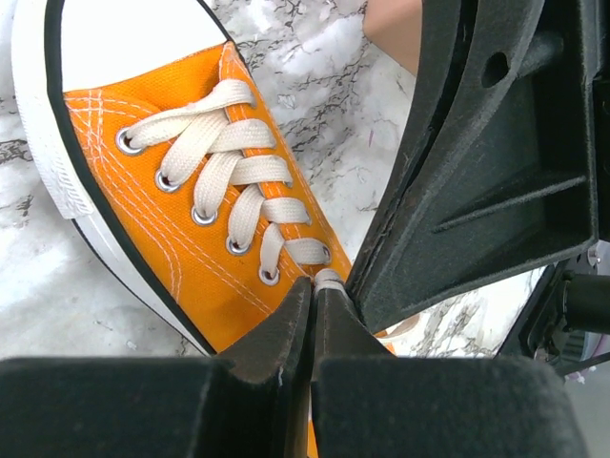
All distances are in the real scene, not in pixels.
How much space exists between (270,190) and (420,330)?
0.190 m

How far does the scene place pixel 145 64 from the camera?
142 millimetres

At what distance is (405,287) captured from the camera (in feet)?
0.401

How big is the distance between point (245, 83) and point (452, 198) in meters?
0.087

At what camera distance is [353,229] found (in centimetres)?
25.6

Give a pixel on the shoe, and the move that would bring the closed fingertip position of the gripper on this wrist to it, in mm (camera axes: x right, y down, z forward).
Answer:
[179,250], offset (-49, -13, 3)

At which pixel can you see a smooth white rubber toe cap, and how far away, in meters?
(124,36), 0.138 meters

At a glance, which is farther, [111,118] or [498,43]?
[111,118]

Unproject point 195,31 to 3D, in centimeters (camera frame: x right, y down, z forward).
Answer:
(-3.9, -7.0, 15.0)

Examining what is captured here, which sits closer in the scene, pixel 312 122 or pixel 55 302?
pixel 55 302

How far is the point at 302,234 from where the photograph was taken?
0.519ft

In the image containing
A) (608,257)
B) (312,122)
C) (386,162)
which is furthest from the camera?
(608,257)

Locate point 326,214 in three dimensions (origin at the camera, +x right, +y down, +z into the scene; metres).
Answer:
(0.013, -0.009, 0.243)

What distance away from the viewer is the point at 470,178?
0.393 feet

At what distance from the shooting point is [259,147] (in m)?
0.156

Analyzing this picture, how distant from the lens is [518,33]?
0.325 feet

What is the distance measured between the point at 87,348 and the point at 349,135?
17.8 centimetres

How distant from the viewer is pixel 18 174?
0.517 feet
